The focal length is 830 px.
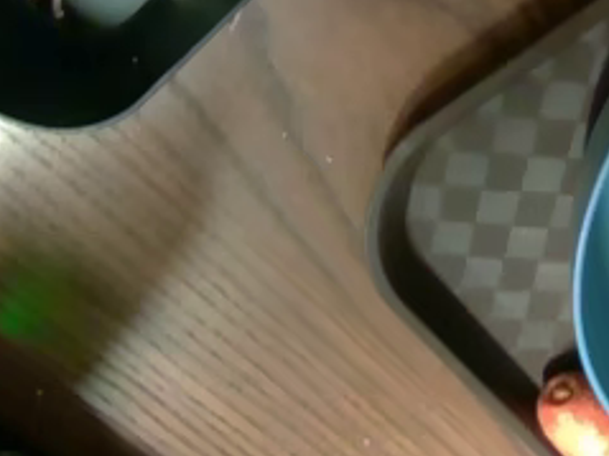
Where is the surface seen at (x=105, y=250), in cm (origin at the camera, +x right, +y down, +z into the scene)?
(-5.9, 0.7, 26.3)

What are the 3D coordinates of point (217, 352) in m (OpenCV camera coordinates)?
(-0.028, 0.042, 0.285)

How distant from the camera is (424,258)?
0.874 feet

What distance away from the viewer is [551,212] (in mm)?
259

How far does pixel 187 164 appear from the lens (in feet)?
0.814

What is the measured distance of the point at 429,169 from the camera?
25.0 cm

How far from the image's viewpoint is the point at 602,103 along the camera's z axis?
0.241 metres

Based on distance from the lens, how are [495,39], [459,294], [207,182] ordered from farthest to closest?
[459,294] → [207,182] → [495,39]

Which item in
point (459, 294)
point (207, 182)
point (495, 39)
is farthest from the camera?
point (459, 294)

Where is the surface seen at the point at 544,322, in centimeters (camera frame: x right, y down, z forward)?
(8.4, 3.3, 28.2)

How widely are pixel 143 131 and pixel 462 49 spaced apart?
0.093 metres

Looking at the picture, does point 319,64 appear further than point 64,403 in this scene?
No

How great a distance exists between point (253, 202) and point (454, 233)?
6.4cm

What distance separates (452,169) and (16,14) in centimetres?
12.6

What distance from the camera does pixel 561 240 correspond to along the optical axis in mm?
265

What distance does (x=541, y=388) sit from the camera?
0.972 ft

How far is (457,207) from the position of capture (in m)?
0.257

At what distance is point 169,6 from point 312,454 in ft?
0.574

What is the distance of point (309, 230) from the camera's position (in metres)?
0.262

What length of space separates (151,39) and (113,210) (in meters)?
0.063

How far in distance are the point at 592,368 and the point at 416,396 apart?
0.087 metres

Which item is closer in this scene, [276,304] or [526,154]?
[526,154]

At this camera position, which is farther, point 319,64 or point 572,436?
point 572,436
